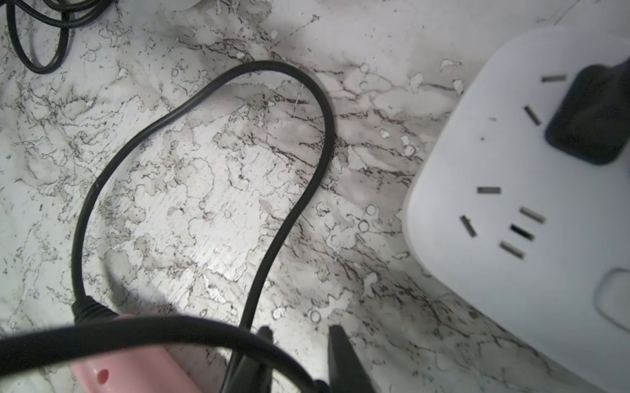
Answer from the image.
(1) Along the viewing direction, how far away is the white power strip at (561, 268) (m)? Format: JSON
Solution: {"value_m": 0.093}
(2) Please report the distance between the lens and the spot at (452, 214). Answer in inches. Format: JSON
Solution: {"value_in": 4.0}
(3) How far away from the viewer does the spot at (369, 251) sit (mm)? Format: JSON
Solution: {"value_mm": 137}
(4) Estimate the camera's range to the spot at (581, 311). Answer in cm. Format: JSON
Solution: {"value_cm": 9.1}
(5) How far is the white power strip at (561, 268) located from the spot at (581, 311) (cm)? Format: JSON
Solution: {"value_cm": 1.2}
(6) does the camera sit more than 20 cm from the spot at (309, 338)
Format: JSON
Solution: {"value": false}
